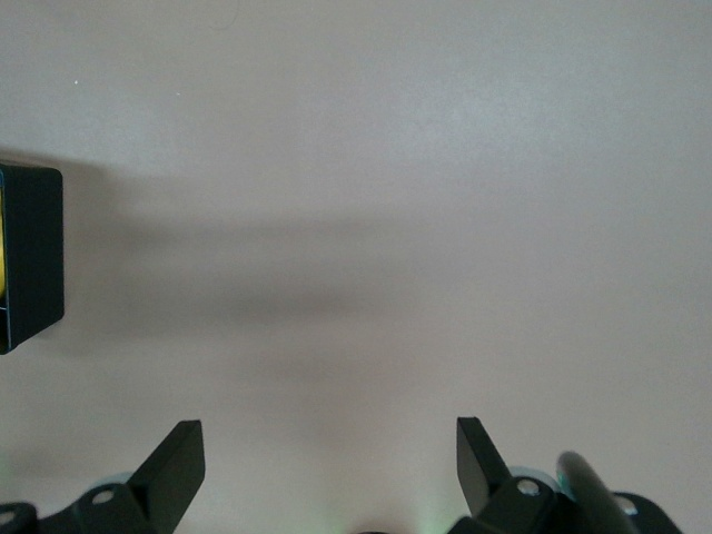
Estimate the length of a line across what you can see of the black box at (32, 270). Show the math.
Physical size: about 21.9 cm
Endpoints: (32, 167), (32, 335)
Size in the image = 335 - 167 = 168 px
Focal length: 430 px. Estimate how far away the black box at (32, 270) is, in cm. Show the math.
Depth = focal length * physical size / size in the image = 430 * 21.9 / 168 = 56.1 cm
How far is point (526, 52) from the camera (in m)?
0.505
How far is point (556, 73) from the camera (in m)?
0.507
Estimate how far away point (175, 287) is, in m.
0.617
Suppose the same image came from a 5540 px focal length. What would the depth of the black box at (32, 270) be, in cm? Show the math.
Depth = focal length * physical size / size in the image = 5540 * 21.9 / 168 = 722.2 cm
